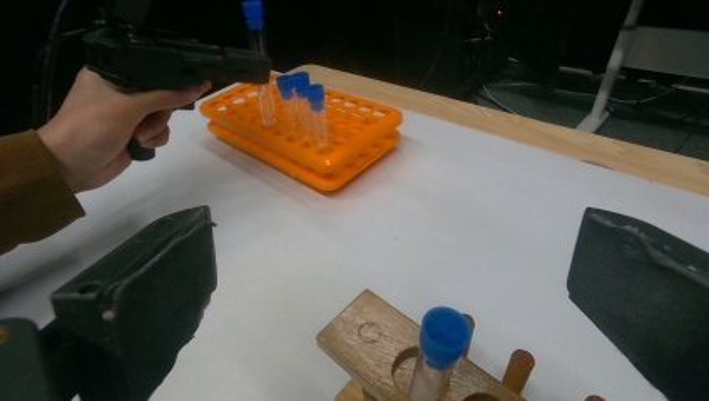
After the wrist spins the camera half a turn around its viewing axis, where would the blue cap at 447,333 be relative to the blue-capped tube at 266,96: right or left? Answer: left
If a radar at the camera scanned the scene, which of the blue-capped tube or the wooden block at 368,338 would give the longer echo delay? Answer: the blue-capped tube
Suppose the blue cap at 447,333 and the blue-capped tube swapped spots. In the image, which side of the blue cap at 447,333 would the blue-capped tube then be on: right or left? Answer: right
